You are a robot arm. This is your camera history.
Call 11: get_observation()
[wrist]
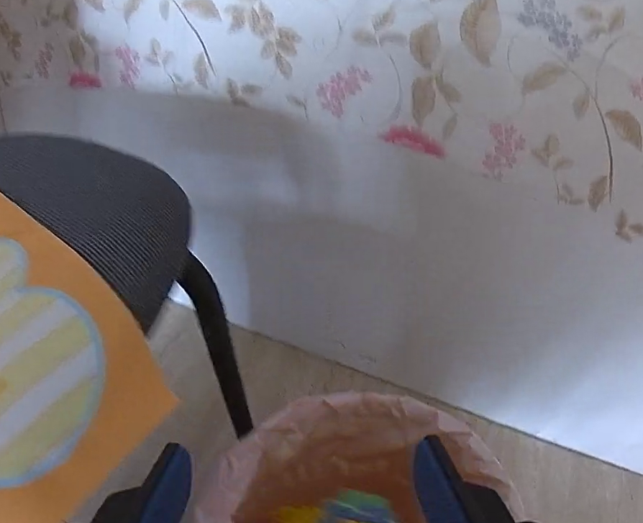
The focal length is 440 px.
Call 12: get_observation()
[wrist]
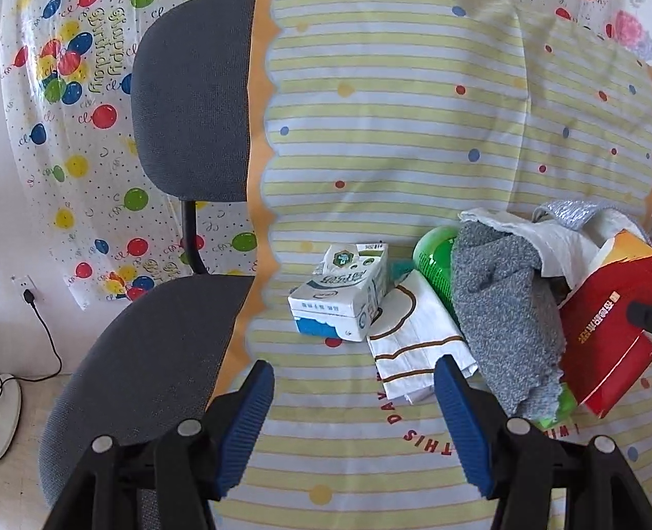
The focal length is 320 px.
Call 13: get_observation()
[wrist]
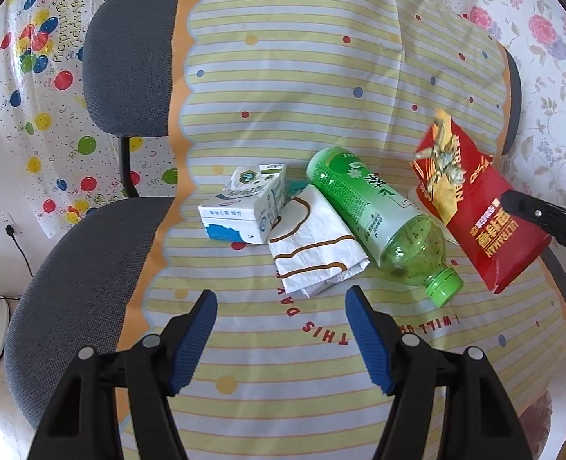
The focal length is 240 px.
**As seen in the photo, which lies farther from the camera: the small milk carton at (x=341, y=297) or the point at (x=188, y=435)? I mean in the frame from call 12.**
the small milk carton at (x=341, y=297)

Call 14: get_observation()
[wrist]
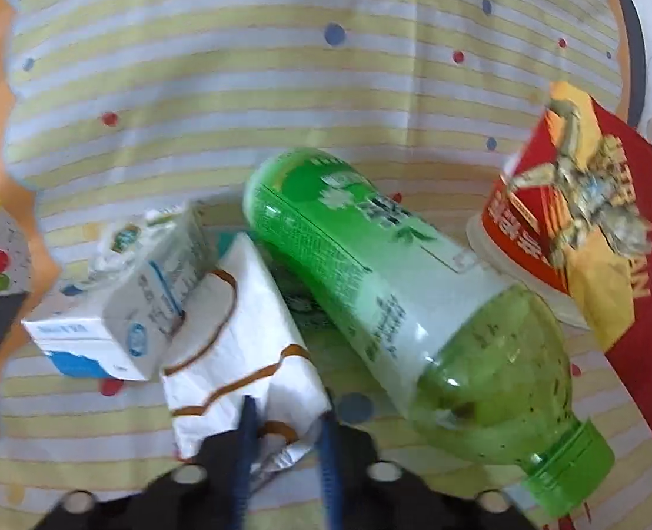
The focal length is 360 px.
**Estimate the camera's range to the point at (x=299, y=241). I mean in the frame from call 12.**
~36.5 cm

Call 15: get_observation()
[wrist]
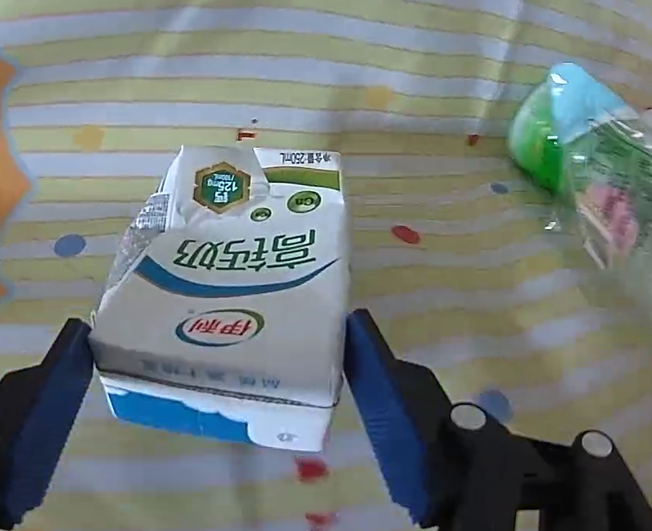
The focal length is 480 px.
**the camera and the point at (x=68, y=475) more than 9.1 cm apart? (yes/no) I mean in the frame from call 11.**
yes

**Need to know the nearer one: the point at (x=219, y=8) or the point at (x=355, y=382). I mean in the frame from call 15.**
the point at (x=355, y=382)

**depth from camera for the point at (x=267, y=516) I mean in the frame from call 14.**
~10.1 cm

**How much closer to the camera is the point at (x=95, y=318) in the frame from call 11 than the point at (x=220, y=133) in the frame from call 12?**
12.9 cm

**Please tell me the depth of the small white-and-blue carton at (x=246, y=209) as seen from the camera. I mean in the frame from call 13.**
~21.3 cm

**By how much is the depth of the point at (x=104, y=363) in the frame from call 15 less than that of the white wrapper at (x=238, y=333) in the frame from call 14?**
3.4 cm

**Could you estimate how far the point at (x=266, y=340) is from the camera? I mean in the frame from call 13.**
~16.6 cm

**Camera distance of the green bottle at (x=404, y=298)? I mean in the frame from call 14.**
~11.5 cm

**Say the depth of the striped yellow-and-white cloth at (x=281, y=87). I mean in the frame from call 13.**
~24.7 cm

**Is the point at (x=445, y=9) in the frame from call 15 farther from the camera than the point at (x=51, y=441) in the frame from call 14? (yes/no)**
yes

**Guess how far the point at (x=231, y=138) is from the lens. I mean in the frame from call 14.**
~21.7 cm

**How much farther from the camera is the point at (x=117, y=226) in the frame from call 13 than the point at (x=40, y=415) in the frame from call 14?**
12.7 cm

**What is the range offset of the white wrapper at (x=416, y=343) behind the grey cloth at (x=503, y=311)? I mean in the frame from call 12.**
~5.7 cm

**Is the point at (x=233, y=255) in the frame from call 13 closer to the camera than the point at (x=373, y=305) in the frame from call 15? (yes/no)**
no

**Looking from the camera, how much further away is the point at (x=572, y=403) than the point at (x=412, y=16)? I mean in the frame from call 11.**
~20.8 cm

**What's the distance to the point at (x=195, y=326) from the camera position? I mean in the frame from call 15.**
~11.3 cm

